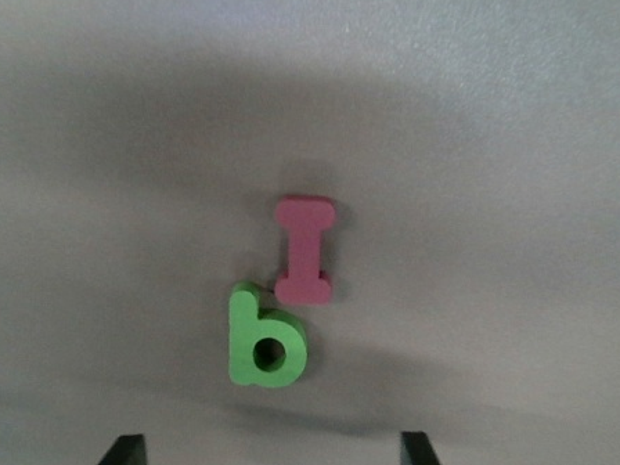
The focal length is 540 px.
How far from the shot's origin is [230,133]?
0.153m

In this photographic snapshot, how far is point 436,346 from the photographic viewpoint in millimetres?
168

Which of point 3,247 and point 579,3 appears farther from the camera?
point 3,247

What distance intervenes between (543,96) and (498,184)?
26mm

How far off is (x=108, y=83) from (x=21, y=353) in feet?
0.305

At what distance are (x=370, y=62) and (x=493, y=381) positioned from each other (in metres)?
0.106

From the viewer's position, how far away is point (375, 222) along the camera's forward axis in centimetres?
15.8

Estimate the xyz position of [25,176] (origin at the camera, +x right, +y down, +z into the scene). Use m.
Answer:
(-0.084, -0.016, 0.157)

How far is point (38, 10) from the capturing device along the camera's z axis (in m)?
0.145

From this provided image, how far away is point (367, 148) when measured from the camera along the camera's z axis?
15.3 cm

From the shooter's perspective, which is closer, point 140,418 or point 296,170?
point 296,170

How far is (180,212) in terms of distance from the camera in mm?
159

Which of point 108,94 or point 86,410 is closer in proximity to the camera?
point 108,94

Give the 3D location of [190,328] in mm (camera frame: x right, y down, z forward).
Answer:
(-38, 31, 169)

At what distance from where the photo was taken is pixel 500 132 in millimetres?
150

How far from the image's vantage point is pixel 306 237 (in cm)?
15.3

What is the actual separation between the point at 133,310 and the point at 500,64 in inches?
5.11

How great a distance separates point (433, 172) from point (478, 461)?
0.332ft

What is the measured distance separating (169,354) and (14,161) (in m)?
0.075

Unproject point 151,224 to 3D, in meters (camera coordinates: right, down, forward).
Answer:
(-0.047, -0.002, 0.160)

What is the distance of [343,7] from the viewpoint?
0.143 meters
